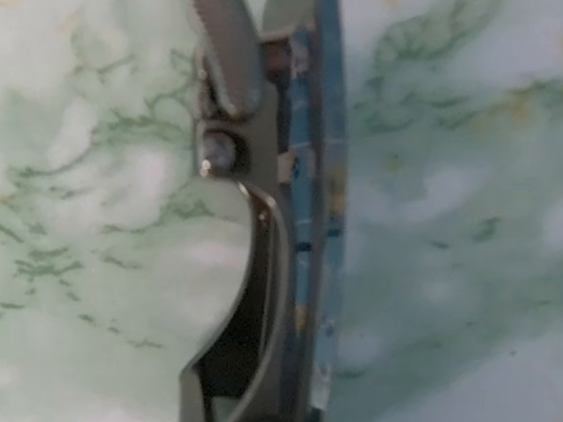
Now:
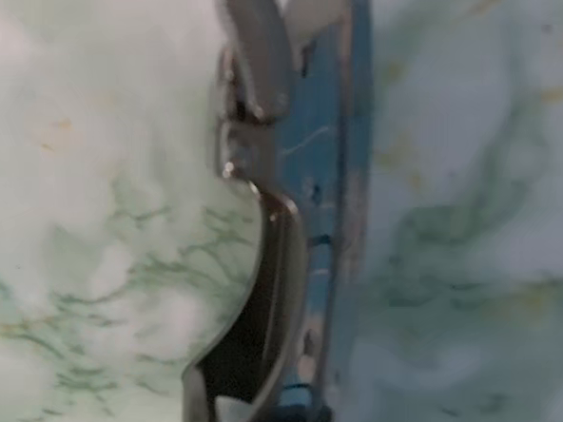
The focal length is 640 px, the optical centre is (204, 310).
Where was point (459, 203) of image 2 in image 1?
[436, 12]
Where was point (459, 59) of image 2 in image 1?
out of view
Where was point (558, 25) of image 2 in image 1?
out of view
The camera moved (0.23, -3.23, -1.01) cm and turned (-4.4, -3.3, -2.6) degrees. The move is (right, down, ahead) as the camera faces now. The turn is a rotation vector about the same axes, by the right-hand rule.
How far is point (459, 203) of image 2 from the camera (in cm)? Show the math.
Same point in image 1: (436, 12)
Lens distortion: small, but non-square pixels can throw off triangulation
Depth: about 10.3 cm
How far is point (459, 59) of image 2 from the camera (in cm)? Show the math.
Same point in image 1: out of view, so can't triangulate
Depth: about 9.8 cm
